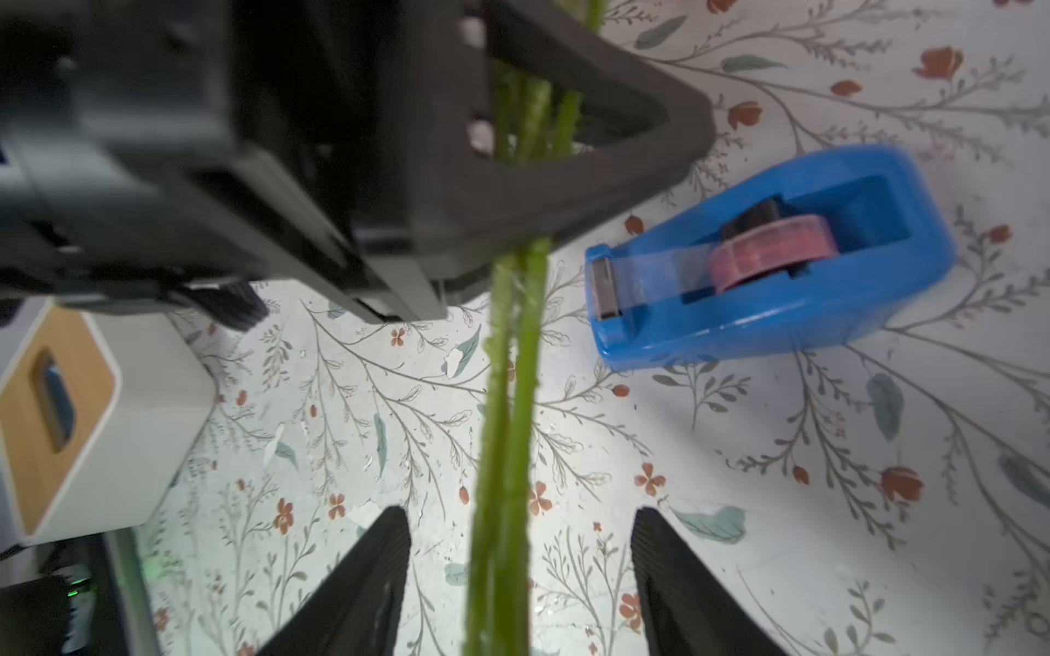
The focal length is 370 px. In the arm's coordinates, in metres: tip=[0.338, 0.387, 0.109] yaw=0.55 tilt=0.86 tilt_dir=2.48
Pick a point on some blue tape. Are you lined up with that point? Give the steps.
Blue tape: pixel (767, 256)
Going straight down, the gripper lands at: (523, 530)
Offset right in the picture ~ 0.073 m
Offset up in the picture ~ 0.077 m
Picture right, in the arm's axes = (cos(yaw), sin(yaw)) = (cos(0.55), sin(0.55)) = (0.853, 0.523)
Picture up, in the arm's axes = (-sin(yaw), cos(yaw)) = (-0.523, 0.853)
Move = offset right * picture right + offset up * picture up = 0.073 * (0.853, 0.523) + 0.077 * (-0.523, 0.853) = (0.022, 0.104) m
Target = tip + move = (0.338, 0.387) + (0.022, 0.104) = (0.360, 0.491) m
Distance to move = sqrt(0.022**2 + 0.104**2) = 0.106 m
Lined up (within 0.02 m)? 0.106 >= 0.02, so no
